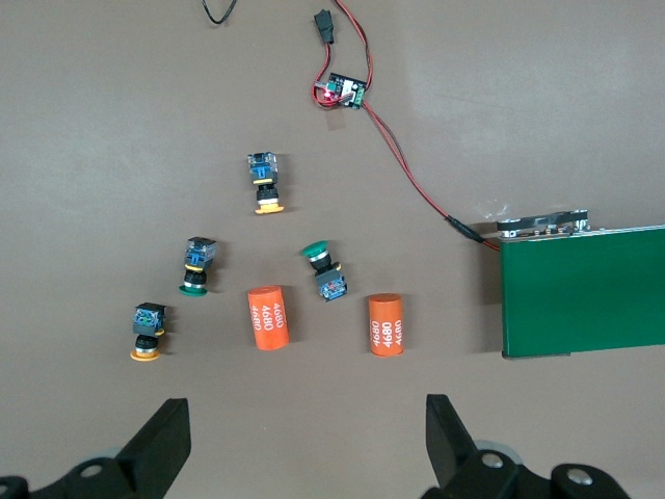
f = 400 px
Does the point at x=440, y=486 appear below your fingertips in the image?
Yes.
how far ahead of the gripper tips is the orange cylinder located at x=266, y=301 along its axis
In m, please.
0.375m.
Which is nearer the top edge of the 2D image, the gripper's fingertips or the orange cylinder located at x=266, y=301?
The orange cylinder located at x=266, y=301.
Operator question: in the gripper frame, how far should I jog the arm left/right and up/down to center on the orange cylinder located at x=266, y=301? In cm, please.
Left: 8.3cm, down: 3.5cm.
